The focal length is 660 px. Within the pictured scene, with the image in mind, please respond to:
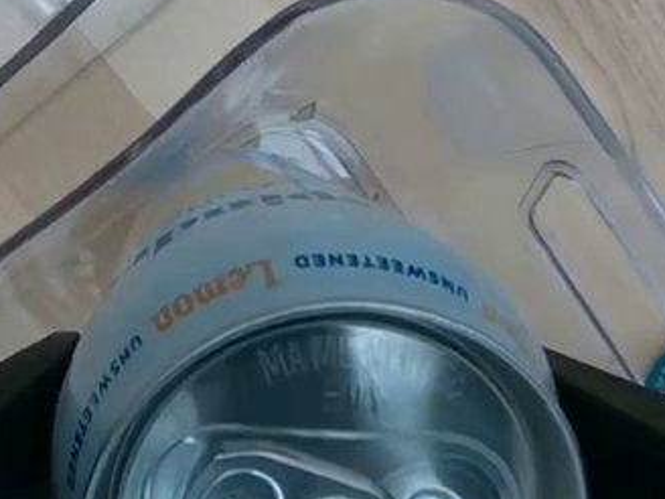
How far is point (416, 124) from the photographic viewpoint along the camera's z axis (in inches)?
8.09

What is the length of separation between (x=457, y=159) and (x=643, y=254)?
0.227 feet

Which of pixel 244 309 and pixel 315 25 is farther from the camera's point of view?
pixel 315 25

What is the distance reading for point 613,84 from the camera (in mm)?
215

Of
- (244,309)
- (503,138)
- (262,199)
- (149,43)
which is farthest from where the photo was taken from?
(503,138)

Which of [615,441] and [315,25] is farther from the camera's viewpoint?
[315,25]

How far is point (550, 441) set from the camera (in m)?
0.082

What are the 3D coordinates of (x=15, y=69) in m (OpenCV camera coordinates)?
(-0.093, -0.053, 0.179)

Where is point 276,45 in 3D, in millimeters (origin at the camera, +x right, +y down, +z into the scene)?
(-17, -60, 193)

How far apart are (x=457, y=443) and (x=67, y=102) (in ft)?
0.505

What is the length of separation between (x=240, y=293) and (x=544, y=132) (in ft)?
0.536

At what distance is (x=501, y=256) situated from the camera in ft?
0.713

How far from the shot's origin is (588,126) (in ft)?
0.710

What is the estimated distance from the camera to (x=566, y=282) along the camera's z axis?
0.223 meters

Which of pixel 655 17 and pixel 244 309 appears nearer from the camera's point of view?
pixel 244 309

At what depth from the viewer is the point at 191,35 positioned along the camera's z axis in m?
0.188

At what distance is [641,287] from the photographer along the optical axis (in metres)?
0.229

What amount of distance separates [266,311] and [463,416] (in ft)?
0.086

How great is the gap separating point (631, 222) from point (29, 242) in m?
0.188

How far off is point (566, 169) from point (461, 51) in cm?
5.0

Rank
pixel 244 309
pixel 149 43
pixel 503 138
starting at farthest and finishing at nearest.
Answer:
pixel 503 138 > pixel 149 43 > pixel 244 309

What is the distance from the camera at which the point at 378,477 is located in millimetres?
77

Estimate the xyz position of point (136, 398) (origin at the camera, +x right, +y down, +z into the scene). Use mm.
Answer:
(-21, 16, 69)
